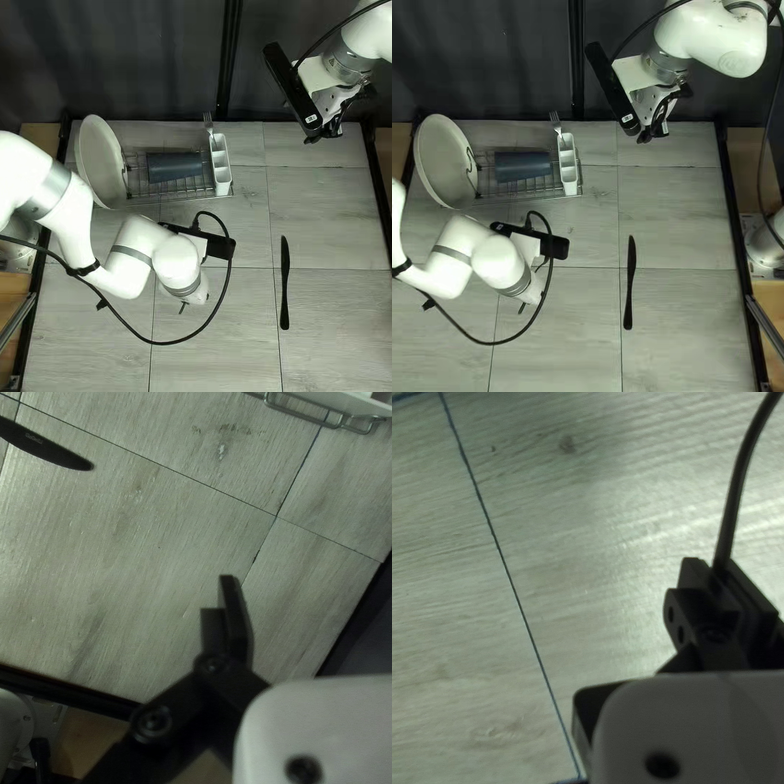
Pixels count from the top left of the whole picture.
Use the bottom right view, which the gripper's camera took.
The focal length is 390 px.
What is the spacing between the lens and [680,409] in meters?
0.19

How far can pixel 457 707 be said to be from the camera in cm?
26.8

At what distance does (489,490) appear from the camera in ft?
0.64

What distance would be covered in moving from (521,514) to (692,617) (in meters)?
0.11

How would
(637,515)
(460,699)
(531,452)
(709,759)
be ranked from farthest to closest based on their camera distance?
1. (460,699)
2. (637,515)
3. (531,452)
4. (709,759)

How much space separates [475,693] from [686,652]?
7.52 inches

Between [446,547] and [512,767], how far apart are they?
19.8cm

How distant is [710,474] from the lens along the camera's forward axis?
0.684 ft

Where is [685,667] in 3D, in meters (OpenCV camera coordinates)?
(0.025, 0.021, 0.106)

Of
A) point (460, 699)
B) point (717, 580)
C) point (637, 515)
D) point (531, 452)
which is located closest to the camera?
point (717, 580)

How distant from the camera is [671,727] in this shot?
0.239 feet

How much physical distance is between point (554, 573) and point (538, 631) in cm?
4.2

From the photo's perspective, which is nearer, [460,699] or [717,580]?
[717,580]

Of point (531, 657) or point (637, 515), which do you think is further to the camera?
point (531, 657)

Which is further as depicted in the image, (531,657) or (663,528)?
(531,657)

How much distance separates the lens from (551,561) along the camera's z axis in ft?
0.72

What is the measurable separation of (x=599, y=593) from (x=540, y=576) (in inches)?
1.46

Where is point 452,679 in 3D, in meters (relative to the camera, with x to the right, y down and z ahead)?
(-0.091, 0.061, 0.254)

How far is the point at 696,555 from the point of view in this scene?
23.3cm

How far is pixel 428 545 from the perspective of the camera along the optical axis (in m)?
0.20

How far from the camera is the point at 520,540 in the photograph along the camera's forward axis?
21.0 centimetres

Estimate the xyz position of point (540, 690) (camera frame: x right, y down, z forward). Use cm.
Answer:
(-3.3, 7.1, 27.1)

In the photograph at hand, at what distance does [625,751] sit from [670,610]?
0.268 feet
